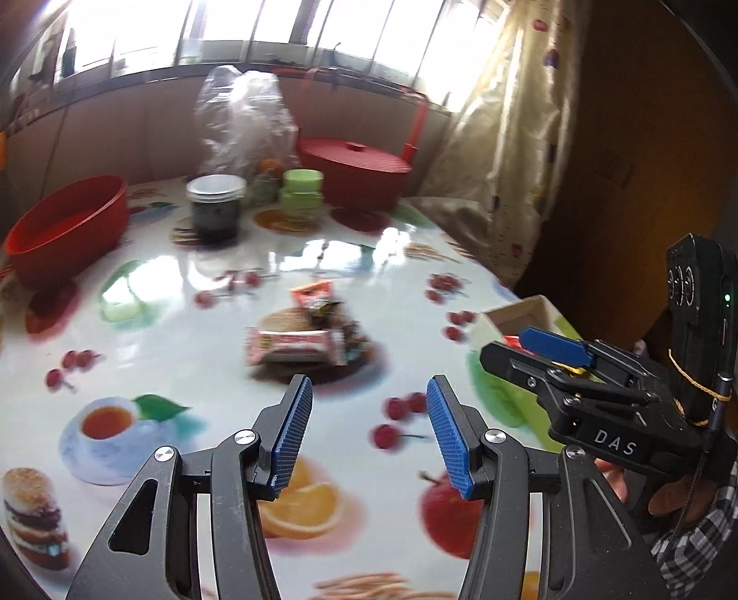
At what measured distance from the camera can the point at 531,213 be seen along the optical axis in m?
0.63

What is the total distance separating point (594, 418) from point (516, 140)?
2.438 feet

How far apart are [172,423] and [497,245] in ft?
2.46

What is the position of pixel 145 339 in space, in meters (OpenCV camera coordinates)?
(-0.183, 0.024, 0.181)

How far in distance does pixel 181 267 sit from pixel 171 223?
4.22 inches

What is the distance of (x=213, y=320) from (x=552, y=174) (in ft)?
2.64

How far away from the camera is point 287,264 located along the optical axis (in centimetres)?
29.6

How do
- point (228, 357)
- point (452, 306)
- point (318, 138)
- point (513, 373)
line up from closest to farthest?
1. point (513, 373)
2. point (228, 357)
3. point (452, 306)
4. point (318, 138)

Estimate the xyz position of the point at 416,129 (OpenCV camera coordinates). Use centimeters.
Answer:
(9.7, -35.0, 46.5)

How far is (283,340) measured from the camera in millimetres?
203

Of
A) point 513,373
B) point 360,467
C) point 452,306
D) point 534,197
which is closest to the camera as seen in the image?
point 513,373

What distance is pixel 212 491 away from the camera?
2.03 inches

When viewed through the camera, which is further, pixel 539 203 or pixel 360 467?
pixel 539 203

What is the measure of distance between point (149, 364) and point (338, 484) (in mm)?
165

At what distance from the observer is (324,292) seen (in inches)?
10.00

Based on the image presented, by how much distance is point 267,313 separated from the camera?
0.24 m

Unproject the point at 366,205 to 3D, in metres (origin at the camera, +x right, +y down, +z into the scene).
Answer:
(-0.001, -0.172, 0.443)

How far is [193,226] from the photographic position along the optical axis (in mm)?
288

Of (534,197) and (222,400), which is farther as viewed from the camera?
(534,197)

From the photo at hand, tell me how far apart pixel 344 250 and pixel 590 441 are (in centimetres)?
31.6

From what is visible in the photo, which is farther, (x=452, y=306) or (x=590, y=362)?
(x=452, y=306)

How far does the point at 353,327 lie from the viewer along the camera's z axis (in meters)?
0.26

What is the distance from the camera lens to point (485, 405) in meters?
0.23
